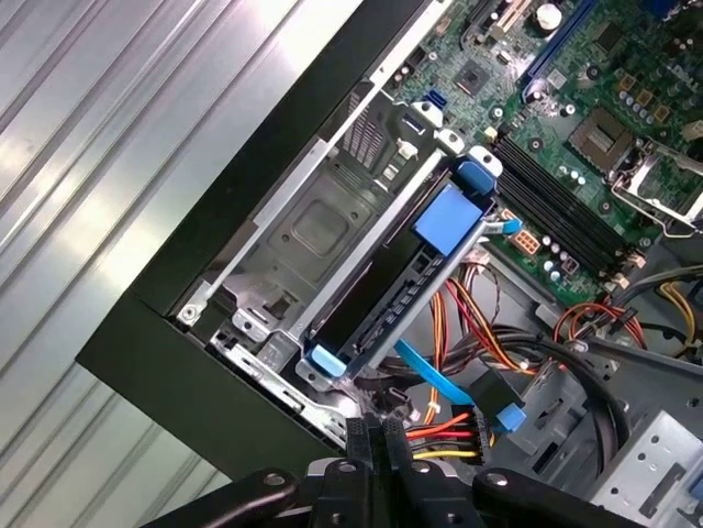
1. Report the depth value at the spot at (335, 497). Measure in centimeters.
9.0
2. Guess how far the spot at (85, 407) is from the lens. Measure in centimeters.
34.2
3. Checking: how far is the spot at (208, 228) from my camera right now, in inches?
6.8
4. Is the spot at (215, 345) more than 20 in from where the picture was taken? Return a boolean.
false
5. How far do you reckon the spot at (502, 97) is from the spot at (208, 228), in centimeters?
26.8
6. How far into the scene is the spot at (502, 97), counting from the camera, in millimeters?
337
